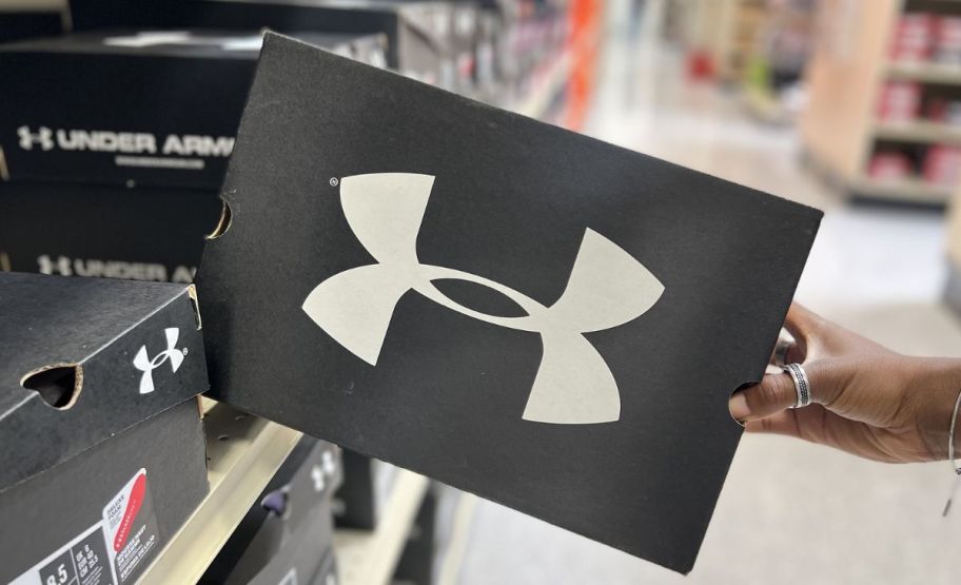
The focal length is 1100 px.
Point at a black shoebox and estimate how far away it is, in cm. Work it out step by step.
Position in the image: (492, 300)
Edges: (222, 191), (753, 381)
Size in the image = √((753 - 222)² + (381 - 191)²) = 564 px
Real size ≈ 32.0 cm
Distance from the camera = focal length × real size / size in the image = 1100 × 32.0 / 564 = 62.4 cm
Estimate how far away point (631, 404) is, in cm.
63.2
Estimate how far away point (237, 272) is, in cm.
63.2
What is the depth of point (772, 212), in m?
0.594
